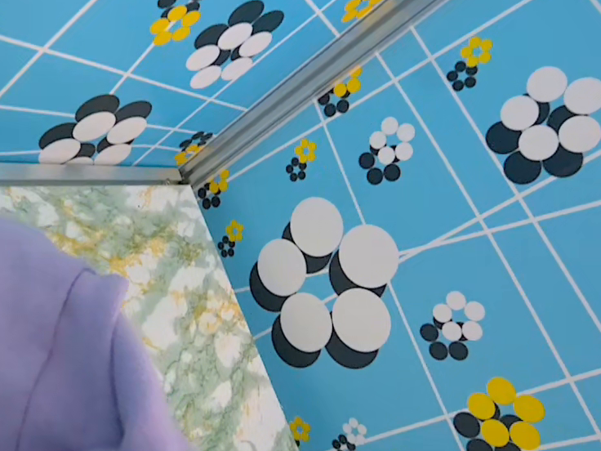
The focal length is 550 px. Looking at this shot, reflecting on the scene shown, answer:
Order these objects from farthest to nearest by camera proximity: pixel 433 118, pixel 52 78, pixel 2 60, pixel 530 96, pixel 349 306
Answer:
pixel 349 306
pixel 433 118
pixel 530 96
pixel 52 78
pixel 2 60

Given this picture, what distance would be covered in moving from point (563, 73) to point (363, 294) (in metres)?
0.320

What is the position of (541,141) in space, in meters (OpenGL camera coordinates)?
(0.245, 0.087, -0.690)

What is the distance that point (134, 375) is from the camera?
98mm

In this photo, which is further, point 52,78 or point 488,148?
point 488,148

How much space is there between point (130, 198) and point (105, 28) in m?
0.267

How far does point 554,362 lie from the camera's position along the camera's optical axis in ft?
2.288

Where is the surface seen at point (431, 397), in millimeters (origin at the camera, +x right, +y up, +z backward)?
(146, -195, -754)

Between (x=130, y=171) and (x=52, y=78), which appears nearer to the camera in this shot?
(x=52, y=78)

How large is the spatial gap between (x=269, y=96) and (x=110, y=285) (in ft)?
2.277

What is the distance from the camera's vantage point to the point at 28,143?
0.570 meters

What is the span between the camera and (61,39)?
455mm

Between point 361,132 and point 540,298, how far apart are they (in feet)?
0.877

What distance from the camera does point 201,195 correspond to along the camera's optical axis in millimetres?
884

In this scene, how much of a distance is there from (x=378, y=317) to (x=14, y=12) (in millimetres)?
567

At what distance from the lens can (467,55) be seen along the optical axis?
0.715 metres

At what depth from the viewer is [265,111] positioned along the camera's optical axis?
79.8cm

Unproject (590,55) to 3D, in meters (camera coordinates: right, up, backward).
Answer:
(0.283, 0.166, -0.666)

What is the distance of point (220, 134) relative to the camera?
0.821 metres

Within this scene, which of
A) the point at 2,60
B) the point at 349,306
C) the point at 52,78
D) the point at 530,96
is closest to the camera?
the point at 2,60

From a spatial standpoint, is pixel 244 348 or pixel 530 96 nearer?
pixel 530 96

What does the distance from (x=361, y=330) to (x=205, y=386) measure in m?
0.227

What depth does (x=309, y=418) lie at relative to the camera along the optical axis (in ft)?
2.709
